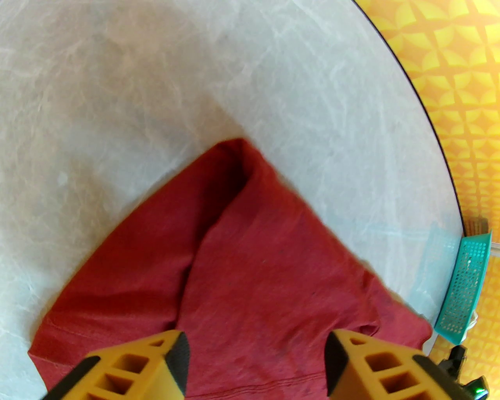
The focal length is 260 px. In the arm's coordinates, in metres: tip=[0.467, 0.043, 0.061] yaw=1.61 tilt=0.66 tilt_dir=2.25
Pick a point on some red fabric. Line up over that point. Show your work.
Red fabric: pixel (224, 259)
Where the gripper would land: (190, 289)
Gap right in the image ≈ 0.021 m
Gap up in the image ≈ 0.014 m
Image right, in the arm's axes = (cos(yaw), sin(yaw)) = (cos(1.61), sin(1.61)) = (-0.039, 0.999)
Image up, in the arm's axes = (-sin(yaw), cos(yaw)) = (-0.999, -0.039)
Move = gap right × image right + gap up × image up = 0.021 × (-0.039, 0.999) + 0.014 × (-0.999, -0.039) = (-0.015, 0.020) m
New position = tip + move = (0.467, 0.043) + (-0.015, 0.020) = (0.452, 0.063) m
Length of the move = √((-0.015)² + 0.020²) = 0.025 m
Lined up before moving (within 0.02 m)? 0.025 ≥ 0.02, so no
